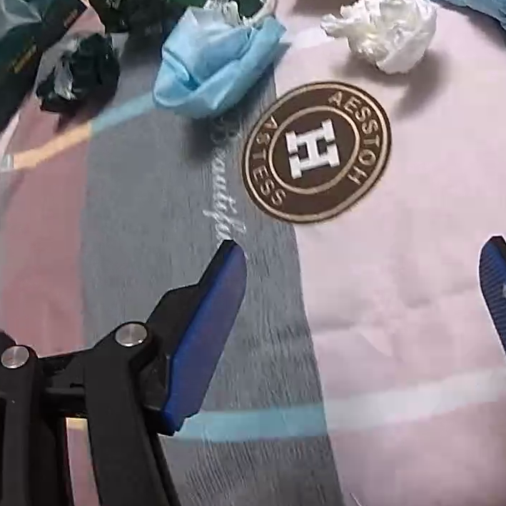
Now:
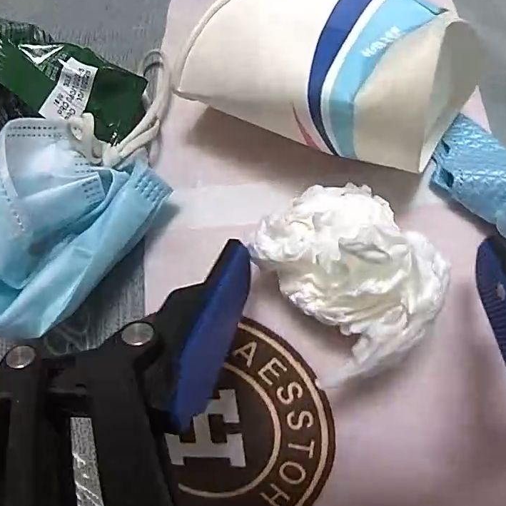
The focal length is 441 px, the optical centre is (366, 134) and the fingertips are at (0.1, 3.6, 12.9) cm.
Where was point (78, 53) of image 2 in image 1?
out of view
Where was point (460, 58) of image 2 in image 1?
out of view
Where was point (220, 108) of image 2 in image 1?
out of view
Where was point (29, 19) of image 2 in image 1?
out of view
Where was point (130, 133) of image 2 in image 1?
[257, 13]
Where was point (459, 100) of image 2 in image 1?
out of view
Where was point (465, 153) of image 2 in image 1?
out of view
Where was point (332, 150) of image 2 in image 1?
out of view
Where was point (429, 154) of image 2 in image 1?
out of view
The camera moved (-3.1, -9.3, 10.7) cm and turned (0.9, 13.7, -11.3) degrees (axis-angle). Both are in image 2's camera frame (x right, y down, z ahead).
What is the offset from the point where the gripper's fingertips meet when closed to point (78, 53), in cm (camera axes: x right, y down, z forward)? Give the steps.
Same point in image 1: out of view, so can't triangulate
Depth by eye: about 14.9 cm
Right of the camera: about -11.7 cm
Down from the camera: about -3.3 cm
From the fingertips = (right, down, depth) - fingertips = (-11.7, -3.3, 14.9) - (0.1, 3.6, 12.9) = (-11.8, -6.9, 2.0) cm
Between the fingers? no
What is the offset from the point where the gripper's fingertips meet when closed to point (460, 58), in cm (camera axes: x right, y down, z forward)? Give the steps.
Same point in image 1: out of view, so can't triangulate
Depth by eye: about 13.4 cm
Right of the camera = (x - centre x) * depth / focal length = (460 - 366) * 13.4 / 441 = 2.9 cm
Down from the camera = (y - centre y) * depth / focal length = (58 - 134) * 13.4 / 441 = -2.3 cm
From the fingertips = (right, down, depth) - fingertips = (2.9, -2.3, 13.4) - (0.1, 3.6, 12.9) = (2.8, -5.9, 0.5) cm
Between the fingers? no
